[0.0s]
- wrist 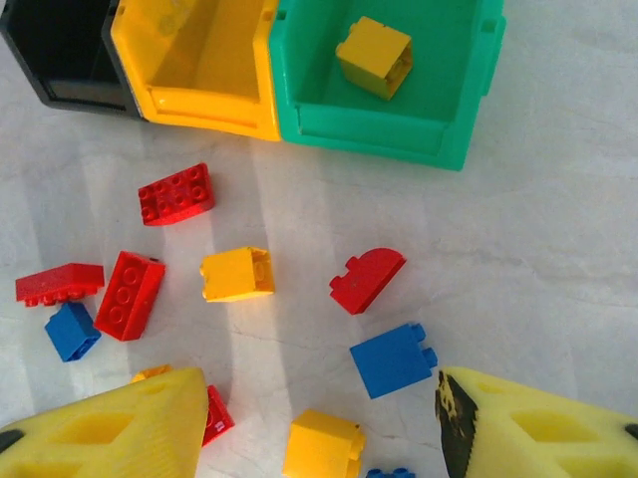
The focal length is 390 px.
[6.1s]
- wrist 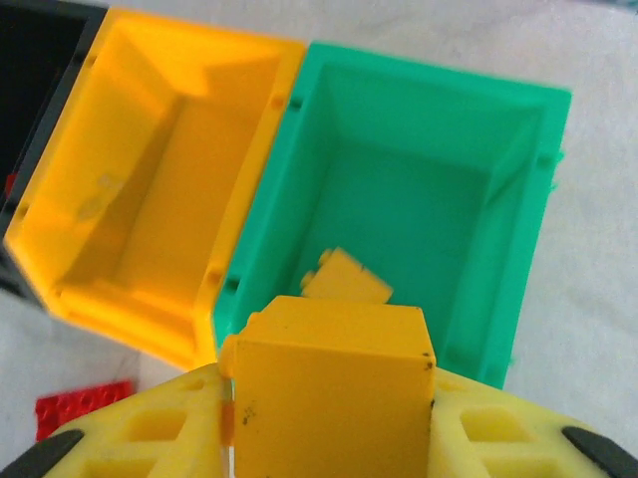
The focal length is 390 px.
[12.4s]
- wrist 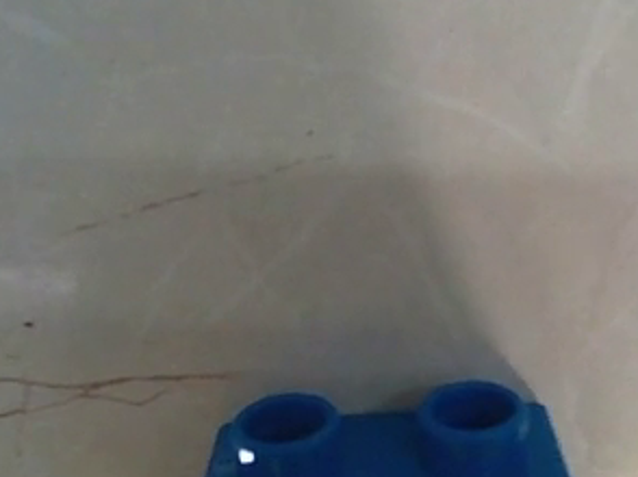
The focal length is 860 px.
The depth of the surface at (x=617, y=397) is 78 mm.
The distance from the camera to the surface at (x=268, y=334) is 78 mm.
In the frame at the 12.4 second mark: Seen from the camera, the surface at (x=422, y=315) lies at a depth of 77 mm.
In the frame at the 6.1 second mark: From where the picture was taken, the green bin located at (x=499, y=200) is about 204 mm away.
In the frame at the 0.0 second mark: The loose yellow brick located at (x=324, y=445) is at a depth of 231 mm.
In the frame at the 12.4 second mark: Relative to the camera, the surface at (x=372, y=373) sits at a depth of 79 mm.
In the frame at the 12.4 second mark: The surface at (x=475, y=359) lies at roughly 78 mm from the camera.
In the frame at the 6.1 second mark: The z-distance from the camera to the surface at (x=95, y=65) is 212 mm.
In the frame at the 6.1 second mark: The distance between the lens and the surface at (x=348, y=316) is 88 mm.
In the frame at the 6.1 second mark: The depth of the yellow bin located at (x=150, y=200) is 275 mm.
